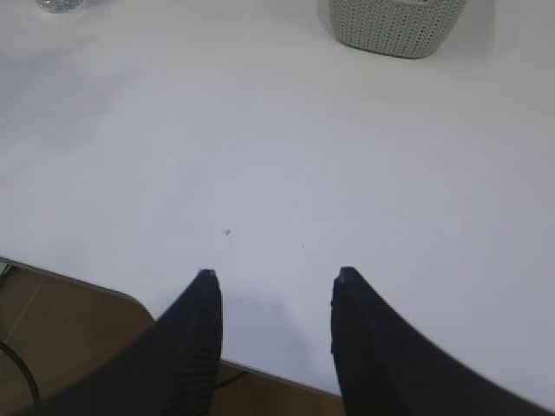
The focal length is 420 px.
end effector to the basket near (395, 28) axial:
14.8 in
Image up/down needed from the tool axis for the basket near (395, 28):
up
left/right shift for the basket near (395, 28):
5.3 in to the right
